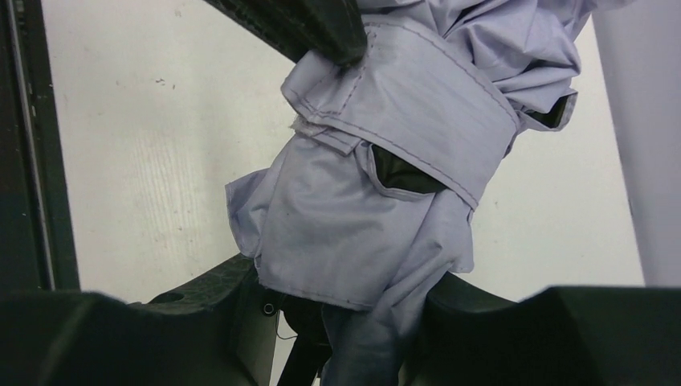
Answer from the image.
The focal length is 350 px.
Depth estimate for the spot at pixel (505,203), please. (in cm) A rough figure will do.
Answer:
45 cm
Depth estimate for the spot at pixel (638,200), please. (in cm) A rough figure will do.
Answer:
49 cm
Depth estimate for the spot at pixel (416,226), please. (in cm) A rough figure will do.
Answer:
8 cm
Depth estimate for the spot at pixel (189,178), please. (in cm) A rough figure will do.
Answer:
39 cm
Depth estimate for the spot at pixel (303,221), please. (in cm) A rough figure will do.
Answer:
8 cm
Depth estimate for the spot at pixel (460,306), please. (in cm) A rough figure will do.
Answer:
7 cm
